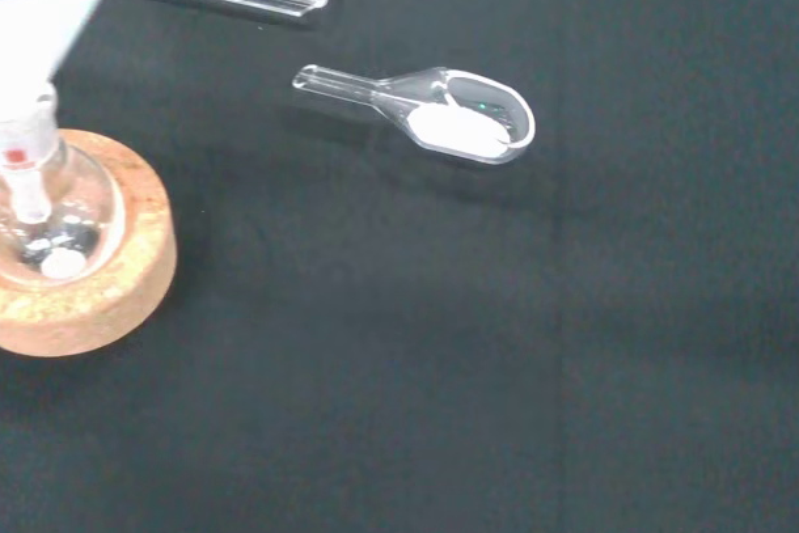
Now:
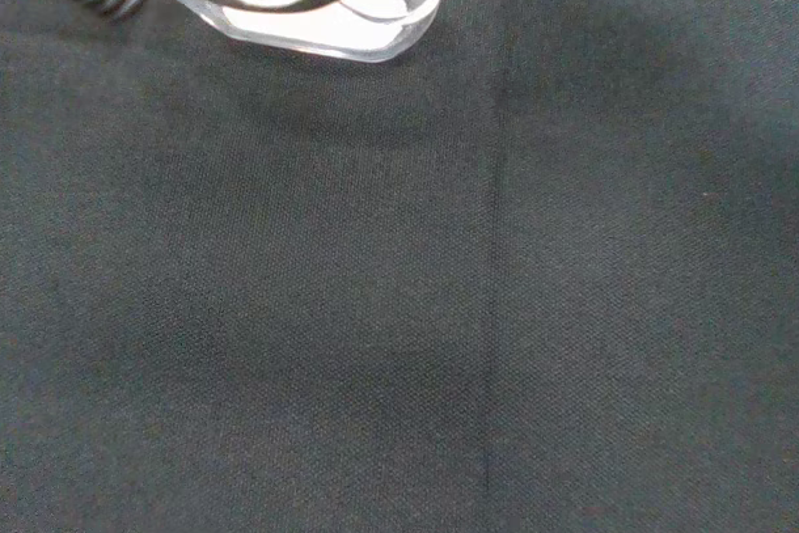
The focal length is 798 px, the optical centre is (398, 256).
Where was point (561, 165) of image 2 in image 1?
[587, 225]
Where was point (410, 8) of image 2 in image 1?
[514, 139]
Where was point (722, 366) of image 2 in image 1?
[668, 327]
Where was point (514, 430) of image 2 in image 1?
[570, 350]
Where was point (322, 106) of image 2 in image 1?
[464, 186]
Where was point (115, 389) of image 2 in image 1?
[376, 318]
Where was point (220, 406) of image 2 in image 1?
[428, 329]
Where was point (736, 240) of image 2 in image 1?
[675, 268]
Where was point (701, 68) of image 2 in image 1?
[656, 181]
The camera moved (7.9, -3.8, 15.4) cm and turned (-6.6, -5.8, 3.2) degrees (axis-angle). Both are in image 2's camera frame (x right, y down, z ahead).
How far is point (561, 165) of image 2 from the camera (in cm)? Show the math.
Match in image 1: (587, 225)
Lens distortion: small
Corrected for the turn = (587, 225) rotated by (6.6, 5.8, -3.2) degrees = (673, 116)
Disparity in x = 673 − 561 = 112 px
Pixels from centre = 673 − 398 = 275 px
Depth = (focal length × move right − pixels from centre × move ahead) ÷ disparity = (798 × 7.9 − 275 × 15.4) ÷ 112 = (6304.2 − 4235) ÷ 112 = 2069.2 ÷ 112 = 18.5 cm
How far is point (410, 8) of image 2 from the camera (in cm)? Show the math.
Match in image 1: (514, 139)
Lens distortion: small
Corrected for the turn = (514, 139) rotated by (6.6, 5.8, -3.2) degrees = (592, 31)
Disparity in x = 592 − 410 = 182 px
Pixels from centre = 592 − 398 = 194 px
Depth = (focal length × move right − pixels from centre × move ahead) ÷ disparity = (798 × 7.9 − 194 × 15.4) ÷ 182 = (6304.2 − 2987.6) ÷ 182 = 3316.6 ÷ 182 = 18.2 cm
